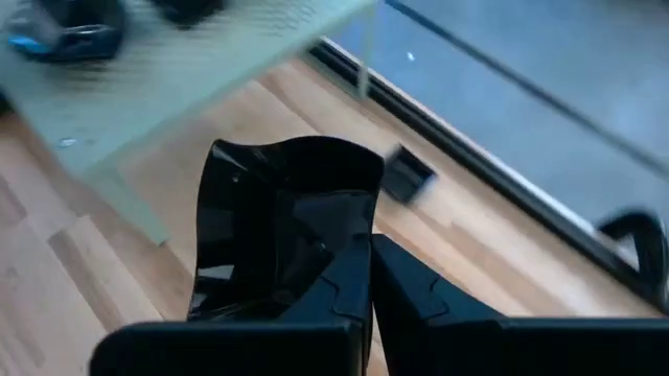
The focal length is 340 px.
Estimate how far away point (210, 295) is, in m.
0.125
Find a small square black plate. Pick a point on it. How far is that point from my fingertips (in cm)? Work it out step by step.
Where the fingertips would meet: pixel (374, 246), depth ≈ 10.9 cm
Small square black plate: pixel (408, 175), depth ≈ 41.3 cm
Forward = object depth − fingertip depth = 41.3 − 10.9 = 30.4 cm
Right of the fingertips ≈ 7.1 cm
Down from the fingertips ≈ -3.4 cm
Total distance = √(forward² + right² + down²) = √(30.4² + 7.1² + (-3.4)²) = 31.4 cm
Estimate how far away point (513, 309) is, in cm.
34.9
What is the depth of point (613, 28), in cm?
200.2
